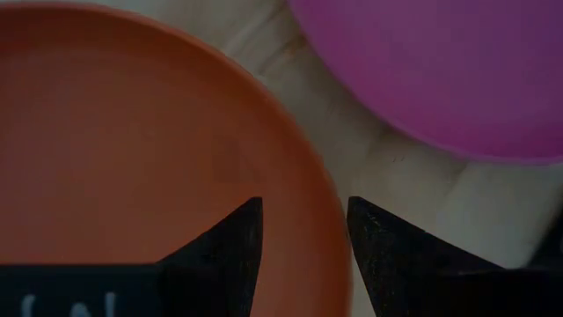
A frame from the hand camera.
> Compute the left/right, up/down and forward/back components of the move to the pink plate at pixel 449,64, in the hand frame. (in inches) Tell me briefly.
The pink plate at pixel 449,64 is 2.6 inches right, 2.1 inches up and 1.6 inches forward.
> how much left or right till im lined up with the orange plate at pixel 149,136
(in inches) Tell me briefly.
2.8 inches left, approximately.
> how much further does the gripper need to advance to be level with the orange plate at pixel 149,136
(in inches) Tell me briefly.
Approximately 1.1 inches.
